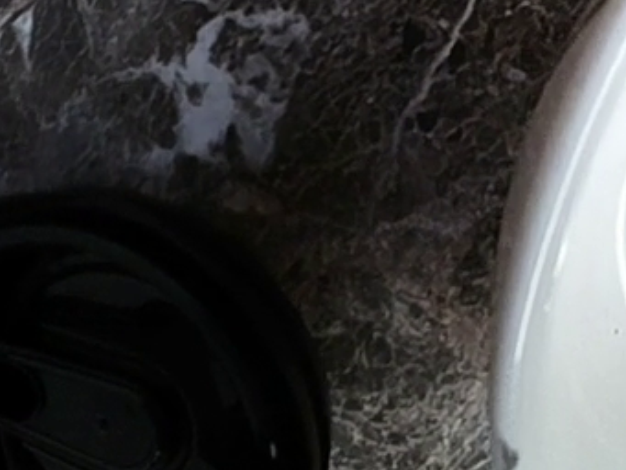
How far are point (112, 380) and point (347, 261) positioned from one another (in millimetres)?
50

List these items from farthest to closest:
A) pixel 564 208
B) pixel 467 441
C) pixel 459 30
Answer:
1. pixel 467 441
2. pixel 459 30
3. pixel 564 208

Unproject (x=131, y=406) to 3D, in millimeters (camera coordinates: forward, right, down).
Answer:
(113, -34, 33)

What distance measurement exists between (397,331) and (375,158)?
0.113ft

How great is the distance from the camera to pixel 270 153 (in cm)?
11.6

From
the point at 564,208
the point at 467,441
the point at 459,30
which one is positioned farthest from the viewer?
the point at 467,441

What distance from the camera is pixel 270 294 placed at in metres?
0.119

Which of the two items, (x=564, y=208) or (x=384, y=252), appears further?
(x=384, y=252)

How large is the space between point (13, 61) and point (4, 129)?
0.58 inches

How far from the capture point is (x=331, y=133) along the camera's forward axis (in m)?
0.114

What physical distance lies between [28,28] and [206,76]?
0.130ft

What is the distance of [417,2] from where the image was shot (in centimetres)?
10.5

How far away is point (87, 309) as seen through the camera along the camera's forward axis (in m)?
0.115

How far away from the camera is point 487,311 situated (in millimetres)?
120

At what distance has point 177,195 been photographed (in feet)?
0.395

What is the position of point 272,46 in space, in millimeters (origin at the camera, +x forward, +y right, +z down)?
(110, -7, -34)

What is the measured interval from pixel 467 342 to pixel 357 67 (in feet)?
0.188

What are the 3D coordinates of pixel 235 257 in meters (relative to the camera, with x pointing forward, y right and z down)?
(0.118, -0.014, 0.004)

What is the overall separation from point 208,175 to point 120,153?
1.9 cm

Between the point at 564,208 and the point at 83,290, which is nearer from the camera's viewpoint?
the point at 564,208

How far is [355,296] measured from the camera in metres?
0.122

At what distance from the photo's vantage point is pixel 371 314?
0.404 feet
